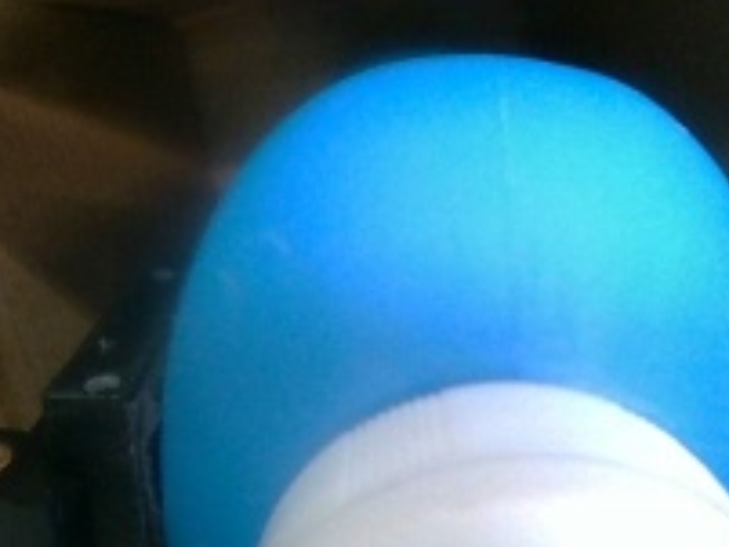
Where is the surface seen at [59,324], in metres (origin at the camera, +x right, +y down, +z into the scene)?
(-0.038, 0.006, 0.097)

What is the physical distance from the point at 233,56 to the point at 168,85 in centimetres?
3.0

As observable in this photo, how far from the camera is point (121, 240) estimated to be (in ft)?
0.43

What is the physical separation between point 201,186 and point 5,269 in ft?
0.34

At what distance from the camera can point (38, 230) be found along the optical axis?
4.17 inches

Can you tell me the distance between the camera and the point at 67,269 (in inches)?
4.26

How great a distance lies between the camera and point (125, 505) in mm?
69

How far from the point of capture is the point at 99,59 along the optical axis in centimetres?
14.2

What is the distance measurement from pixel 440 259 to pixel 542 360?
0.01 metres

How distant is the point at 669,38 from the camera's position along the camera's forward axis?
110 mm

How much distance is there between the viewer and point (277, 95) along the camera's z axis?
0.21m

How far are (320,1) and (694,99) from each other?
123 mm

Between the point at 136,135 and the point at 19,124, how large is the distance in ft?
0.16

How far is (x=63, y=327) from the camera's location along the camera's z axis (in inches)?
3.81

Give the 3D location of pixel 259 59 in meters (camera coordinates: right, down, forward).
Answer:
(-0.028, -0.057, 0.210)

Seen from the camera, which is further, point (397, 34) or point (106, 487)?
point (397, 34)

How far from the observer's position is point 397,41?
20.9cm

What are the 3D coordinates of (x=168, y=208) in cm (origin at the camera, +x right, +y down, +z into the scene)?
(-4.1, -1.4, 16.6)

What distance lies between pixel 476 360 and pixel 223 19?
169 millimetres
